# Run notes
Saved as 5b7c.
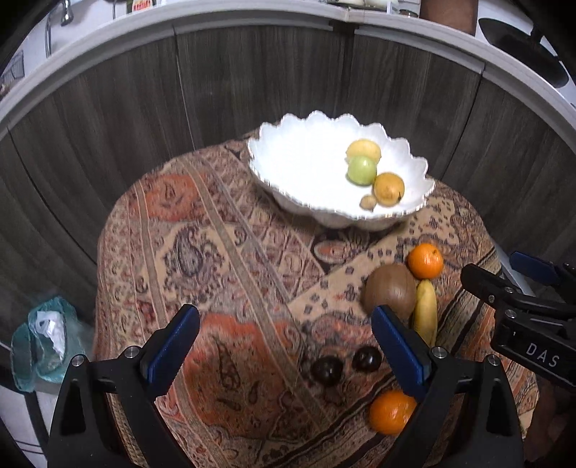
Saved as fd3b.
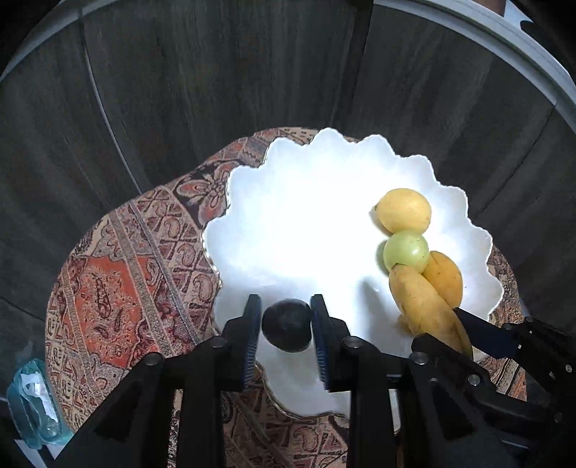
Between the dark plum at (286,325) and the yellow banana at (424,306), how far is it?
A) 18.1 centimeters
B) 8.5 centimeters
B) 8.5 centimeters
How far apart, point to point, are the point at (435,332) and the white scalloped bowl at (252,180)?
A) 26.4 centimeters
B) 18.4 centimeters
B) 18.4 centimeters
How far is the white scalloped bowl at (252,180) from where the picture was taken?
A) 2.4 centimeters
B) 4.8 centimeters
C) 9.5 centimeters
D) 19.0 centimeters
D) 19.0 centimeters
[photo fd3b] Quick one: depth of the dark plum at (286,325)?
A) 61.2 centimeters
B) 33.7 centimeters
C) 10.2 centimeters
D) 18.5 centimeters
C) 10.2 centimeters
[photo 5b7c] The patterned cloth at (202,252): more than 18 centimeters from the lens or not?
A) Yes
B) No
A) Yes
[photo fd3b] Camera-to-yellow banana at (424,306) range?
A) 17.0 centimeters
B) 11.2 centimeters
B) 11.2 centimeters
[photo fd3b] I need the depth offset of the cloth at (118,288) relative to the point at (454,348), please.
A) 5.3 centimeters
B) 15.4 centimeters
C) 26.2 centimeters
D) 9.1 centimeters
D) 9.1 centimeters
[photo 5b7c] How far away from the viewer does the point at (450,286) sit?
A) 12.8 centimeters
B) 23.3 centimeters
B) 23.3 centimeters
